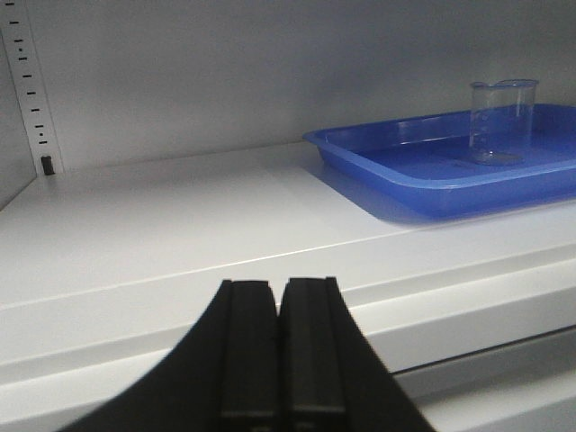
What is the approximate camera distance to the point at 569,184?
0.307 metres

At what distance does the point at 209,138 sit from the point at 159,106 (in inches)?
2.92

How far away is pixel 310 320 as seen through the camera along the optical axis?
3.60 inches

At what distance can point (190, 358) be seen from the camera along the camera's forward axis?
7.9 centimetres

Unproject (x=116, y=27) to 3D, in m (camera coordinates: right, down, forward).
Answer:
(-0.192, -0.200, 0.532)

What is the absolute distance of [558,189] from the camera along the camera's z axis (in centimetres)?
30.8

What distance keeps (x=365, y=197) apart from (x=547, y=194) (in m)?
0.126

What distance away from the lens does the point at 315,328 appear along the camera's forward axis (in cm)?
8.9

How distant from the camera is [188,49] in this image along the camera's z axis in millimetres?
560

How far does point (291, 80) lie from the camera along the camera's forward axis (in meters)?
0.603

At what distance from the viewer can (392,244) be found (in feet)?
0.897

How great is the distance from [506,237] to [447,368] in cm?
9.6

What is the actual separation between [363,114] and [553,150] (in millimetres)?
255

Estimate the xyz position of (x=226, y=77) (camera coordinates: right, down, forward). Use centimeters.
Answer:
(-6.7, -15.4, 58.0)

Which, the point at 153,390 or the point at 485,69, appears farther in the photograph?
the point at 485,69

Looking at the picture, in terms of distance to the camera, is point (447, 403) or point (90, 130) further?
point (90, 130)

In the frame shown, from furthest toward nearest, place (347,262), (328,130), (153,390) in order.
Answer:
(328,130), (347,262), (153,390)

